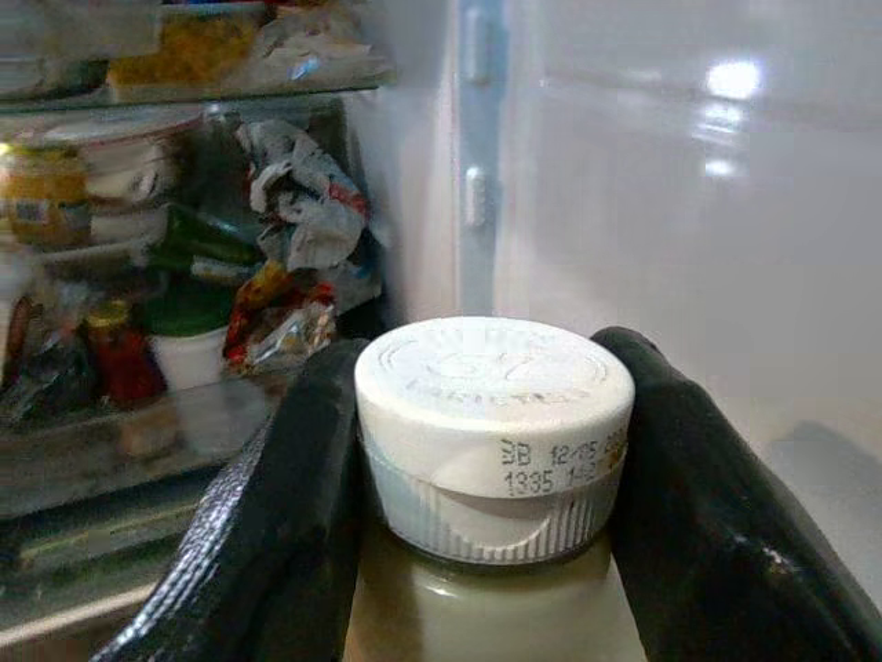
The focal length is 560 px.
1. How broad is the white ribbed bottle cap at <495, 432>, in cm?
3.2 cm
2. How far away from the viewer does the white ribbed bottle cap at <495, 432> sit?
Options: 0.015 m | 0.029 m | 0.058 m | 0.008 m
0.058 m
